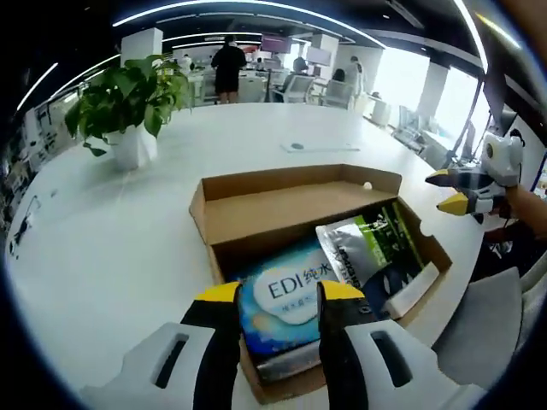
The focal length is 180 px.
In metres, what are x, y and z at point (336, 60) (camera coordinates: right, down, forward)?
(1.897, -4.846, 4.450)

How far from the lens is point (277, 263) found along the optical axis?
0.201m

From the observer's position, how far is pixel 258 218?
0.698 feet

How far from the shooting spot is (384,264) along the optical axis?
7.40 inches

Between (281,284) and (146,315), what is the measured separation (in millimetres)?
192

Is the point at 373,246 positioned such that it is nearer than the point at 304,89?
Yes

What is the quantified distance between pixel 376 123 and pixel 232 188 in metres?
5.017

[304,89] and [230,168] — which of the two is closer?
[230,168]

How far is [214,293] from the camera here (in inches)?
3.43

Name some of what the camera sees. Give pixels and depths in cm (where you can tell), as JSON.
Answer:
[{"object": "white counter", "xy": [111, 256]}, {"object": "blue wet-wipe pack", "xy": [286, 303], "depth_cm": 17.3}, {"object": "grey-green sachet", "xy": [372, 248], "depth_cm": 19.8}]

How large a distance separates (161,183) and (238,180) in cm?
20.1

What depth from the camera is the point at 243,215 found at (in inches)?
8.88

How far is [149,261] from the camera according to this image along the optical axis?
0.213 metres

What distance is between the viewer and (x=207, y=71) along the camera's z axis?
2.134 meters

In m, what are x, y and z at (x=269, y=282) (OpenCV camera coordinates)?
(-0.012, 0.087, 0.187)

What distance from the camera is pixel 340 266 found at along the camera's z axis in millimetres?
181

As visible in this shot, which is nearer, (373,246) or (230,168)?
(373,246)

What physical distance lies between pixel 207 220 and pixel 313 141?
478 mm
